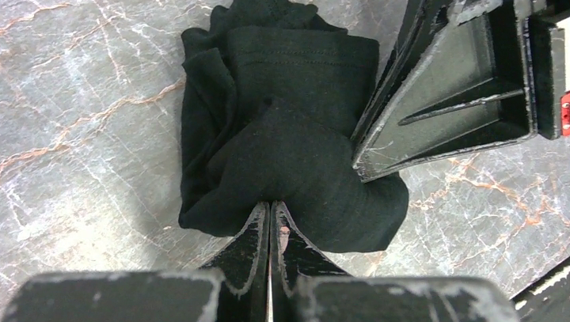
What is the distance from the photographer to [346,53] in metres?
0.173

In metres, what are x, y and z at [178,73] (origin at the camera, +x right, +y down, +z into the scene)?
(-0.053, -0.043, 0.169)

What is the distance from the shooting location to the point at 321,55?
0.170m

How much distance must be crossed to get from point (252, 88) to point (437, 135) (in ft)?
0.296

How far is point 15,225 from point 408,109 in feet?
0.581

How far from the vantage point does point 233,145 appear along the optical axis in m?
0.149

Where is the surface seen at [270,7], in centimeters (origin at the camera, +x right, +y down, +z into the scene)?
(-0.8, -7.9, 17.7)

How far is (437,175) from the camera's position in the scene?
0.223 metres

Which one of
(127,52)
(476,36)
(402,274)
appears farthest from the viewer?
(402,274)

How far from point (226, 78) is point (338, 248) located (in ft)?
0.319

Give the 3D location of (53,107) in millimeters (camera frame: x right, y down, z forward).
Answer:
(-103, -24, 148)

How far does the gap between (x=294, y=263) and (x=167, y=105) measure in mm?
115

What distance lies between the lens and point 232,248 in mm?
93

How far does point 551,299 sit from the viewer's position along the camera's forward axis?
0.254 m

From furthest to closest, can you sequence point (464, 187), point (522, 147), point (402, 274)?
point (522, 147) > point (464, 187) > point (402, 274)

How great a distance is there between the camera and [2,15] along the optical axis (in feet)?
0.471

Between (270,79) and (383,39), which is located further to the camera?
(383,39)

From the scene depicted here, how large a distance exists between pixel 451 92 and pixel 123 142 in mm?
150

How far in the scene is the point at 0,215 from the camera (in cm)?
13.8

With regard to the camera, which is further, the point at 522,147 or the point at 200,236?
the point at 522,147

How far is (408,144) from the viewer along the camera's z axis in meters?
0.164

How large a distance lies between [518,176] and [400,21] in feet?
0.462

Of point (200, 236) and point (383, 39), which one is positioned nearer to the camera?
point (200, 236)
